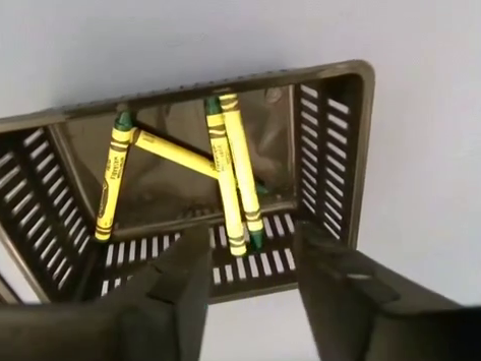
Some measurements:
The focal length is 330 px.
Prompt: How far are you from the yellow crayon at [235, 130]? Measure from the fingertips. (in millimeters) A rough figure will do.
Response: 68

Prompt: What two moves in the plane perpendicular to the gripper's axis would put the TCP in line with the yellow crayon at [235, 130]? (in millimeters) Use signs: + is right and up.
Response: -5, 22

